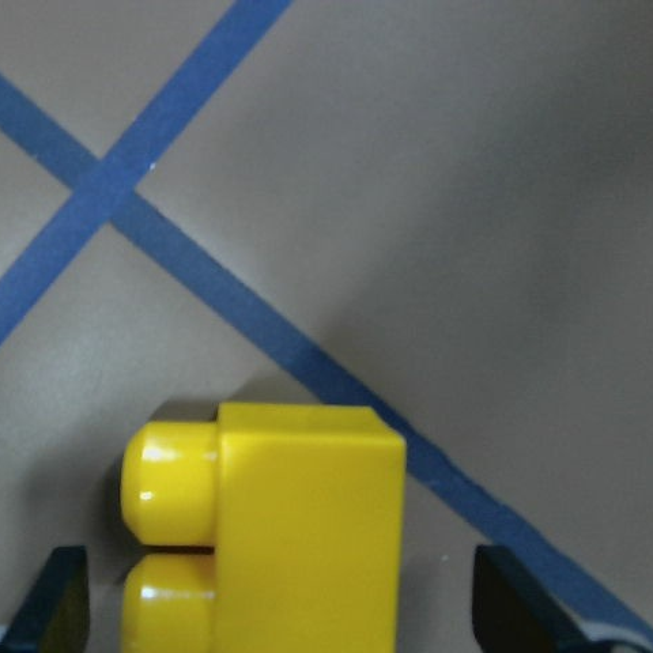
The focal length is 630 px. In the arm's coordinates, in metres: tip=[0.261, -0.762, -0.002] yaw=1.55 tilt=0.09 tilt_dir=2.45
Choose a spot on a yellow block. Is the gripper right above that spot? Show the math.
Yellow block: at (287, 531)
Where the gripper would land: (285, 555)
Offset right in the picture ≈ -0.002 m
Offset up in the picture ≈ 0.017 m
Picture right, in the arm's axes = (cos(yaw), sin(yaw)) = (cos(1.55), sin(1.55)) = (0.021, 1.000)
Picture up, in the arm's axes = (-sin(yaw), cos(yaw)) = (-1.000, 0.021)
Move = offset right × picture right + offset up × picture up = -0.002 × (0.021, 1.000) + 0.017 × (-1.000, 0.021) = (-0.017, -0.002) m
New position = tip + move = (0.261, -0.762) + (-0.017, -0.002) = (0.244, -0.764) m
Distance to move = √((-0.017)² + (-0.002)²) = 0.017 m
Lined up (within 0.02 m)? 0.017 < 0.02, so yes
